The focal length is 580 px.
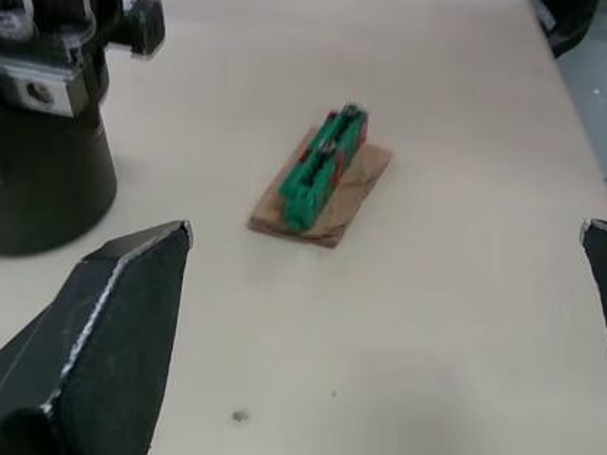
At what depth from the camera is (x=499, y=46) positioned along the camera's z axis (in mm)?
255

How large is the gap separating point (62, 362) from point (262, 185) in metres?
0.126

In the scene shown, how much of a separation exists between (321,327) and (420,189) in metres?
0.063

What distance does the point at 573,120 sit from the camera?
219mm

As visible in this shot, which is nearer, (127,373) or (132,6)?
(127,373)

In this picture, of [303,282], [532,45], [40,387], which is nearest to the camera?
[40,387]

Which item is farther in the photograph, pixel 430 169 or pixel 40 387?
pixel 430 169

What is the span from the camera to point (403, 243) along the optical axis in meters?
0.173

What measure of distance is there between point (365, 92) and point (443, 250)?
82 millimetres

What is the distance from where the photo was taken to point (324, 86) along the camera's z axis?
0.739 ft

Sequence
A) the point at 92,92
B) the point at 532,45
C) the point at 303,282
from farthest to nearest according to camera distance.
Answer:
the point at 532,45
the point at 303,282
the point at 92,92

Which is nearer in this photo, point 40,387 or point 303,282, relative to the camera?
point 40,387

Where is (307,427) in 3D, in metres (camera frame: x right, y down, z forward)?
(0.001, 0.045, 0.133)

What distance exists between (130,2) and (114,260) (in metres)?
0.084

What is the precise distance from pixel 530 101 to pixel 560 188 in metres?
0.051

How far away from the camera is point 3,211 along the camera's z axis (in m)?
0.150

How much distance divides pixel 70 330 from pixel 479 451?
9.9cm

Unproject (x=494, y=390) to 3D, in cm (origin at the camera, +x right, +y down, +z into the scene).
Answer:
(4.6, 4.0, 14.0)

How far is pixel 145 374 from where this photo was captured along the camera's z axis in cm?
8.2

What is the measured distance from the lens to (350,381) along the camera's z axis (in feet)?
0.463

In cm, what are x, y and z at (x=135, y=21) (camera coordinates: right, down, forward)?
(-3.9, -4.8, 13.7)

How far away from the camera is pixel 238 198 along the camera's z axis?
0.599ft

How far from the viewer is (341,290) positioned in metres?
0.160
